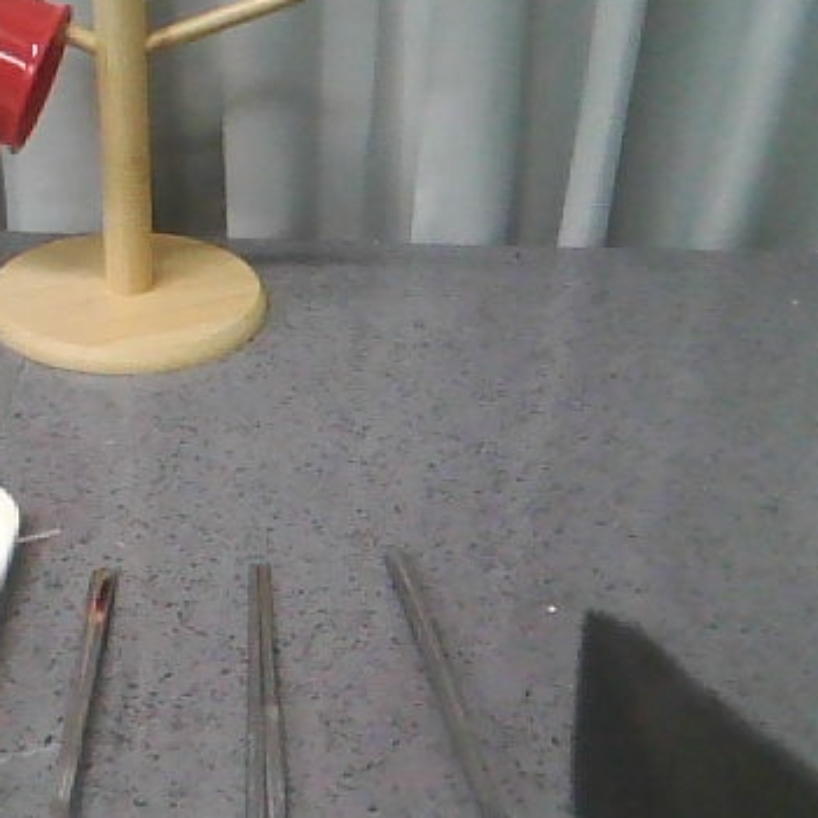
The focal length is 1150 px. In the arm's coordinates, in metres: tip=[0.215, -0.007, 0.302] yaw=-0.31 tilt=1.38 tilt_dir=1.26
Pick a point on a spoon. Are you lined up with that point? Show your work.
Spoon: pixel (466, 763)
Where the gripper would land, going straight down: below the picture
Error right in the picture ≈ 0.052 m
Error up in the picture ≈ 0.171 m
Picture right, in the arm's axes = (cos(yaw), sin(yaw)) = (cos(-0.31), sin(-0.31)) = (0.952, -0.305)
Picture up, in the arm's axes = (-sin(yaw), cos(yaw)) = (0.305, 0.952)
Move = error right · picture right + error up · picture up = 0.052 · (0.952, -0.305) + 0.171 · (0.305, 0.952) = (0.102, 0.147) m
New position = tip + move = (0.215, -0.007) + (0.102, 0.147) = (0.317, 0.140) m
Distance to move = √(0.102² + 0.147²) = 0.179 m
Lined up (within 0.02 m)? 0.179 ≥ 0.02, so no
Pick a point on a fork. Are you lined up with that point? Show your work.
Fork: pixel (71, 763)
Where the gripper would land, going straight down: below the picture
Error right in the picture ≈ -0.070 m
Error up in the picture ≈ 0.167 m
Picture right, in the arm's axes = (cos(yaw), sin(yaw)) = (cos(-0.31), sin(-0.31)) = (0.952, -0.305)
Picture up, in the arm's axes = (-sin(yaw), cos(yaw)) = (0.305, 0.952)
Move = error right · picture right + error up · picture up = -0.070 · (0.952, -0.305) + 0.167 · (0.305, 0.952) = (-0.016, 0.180) m
New position = tip + move = (0.215, -0.007) + (-0.016, 0.180) = (0.199, 0.173) m
Distance to move = √((-0.016)² + 0.180²) = 0.181 m
Lined up (within 0.02 m)? 0.181 ≥ 0.02, so no
